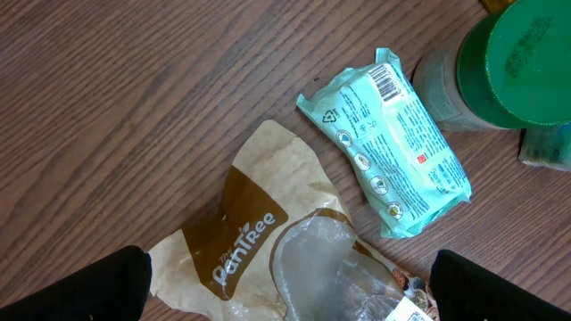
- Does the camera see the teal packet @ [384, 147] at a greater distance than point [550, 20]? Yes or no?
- Yes.
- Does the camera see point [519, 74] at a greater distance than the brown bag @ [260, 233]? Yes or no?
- No.
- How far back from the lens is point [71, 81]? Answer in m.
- 0.219 meters.
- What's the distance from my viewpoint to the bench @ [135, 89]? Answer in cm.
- 22.0 centimeters.
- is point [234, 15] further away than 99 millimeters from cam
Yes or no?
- Yes.
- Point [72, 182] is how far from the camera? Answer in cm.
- 22.5 centimeters.
